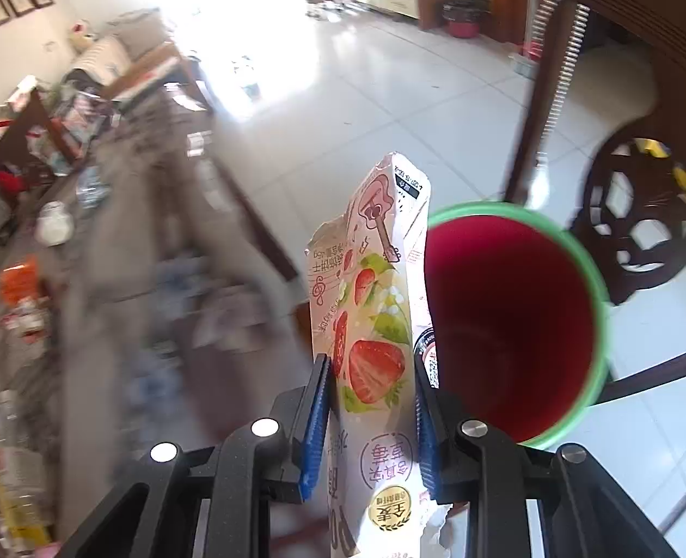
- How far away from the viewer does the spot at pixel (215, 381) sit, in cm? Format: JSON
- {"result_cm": 22.2}
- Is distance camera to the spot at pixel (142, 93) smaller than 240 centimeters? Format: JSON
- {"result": true}
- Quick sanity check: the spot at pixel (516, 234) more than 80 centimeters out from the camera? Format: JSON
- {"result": false}
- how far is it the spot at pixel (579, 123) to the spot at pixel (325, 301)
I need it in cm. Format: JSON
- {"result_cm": 174.1}
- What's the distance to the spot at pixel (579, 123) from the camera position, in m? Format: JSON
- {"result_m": 1.197}
